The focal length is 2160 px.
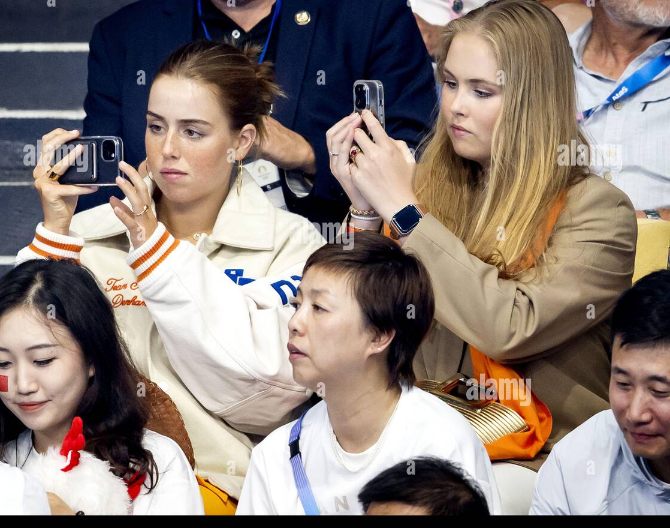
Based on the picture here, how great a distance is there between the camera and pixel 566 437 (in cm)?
422

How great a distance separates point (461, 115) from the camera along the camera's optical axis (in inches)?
190

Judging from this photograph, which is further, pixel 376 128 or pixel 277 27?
pixel 277 27

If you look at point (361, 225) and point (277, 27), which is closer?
point (361, 225)

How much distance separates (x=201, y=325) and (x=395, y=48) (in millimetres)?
1702

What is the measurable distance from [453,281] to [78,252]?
938mm

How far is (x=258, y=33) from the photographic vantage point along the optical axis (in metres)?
6.21

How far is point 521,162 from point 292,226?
0.71 m

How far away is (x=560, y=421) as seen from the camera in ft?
15.1

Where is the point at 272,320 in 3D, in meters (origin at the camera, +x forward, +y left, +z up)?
(4.69, 0.14, -0.12)

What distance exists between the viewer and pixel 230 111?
5.24 metres

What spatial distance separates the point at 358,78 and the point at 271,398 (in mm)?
1657

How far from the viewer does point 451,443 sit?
154 inches

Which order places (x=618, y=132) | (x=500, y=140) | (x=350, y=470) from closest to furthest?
1. (x=350, y=470)
2. (x=500, y=140)
3. (x=618, y=132)

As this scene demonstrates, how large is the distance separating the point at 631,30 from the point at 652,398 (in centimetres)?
254

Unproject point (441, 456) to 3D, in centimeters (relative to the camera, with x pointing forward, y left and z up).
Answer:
(388, -19, -34)

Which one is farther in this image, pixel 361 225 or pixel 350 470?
pixel 361 225

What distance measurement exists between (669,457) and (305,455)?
71cm

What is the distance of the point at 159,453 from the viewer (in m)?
4.23

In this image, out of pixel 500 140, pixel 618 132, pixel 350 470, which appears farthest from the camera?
pixel 618 132

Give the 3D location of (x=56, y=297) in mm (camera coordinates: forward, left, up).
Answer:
(4290, 552, -67)

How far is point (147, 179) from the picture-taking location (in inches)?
209

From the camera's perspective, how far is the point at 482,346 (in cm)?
447
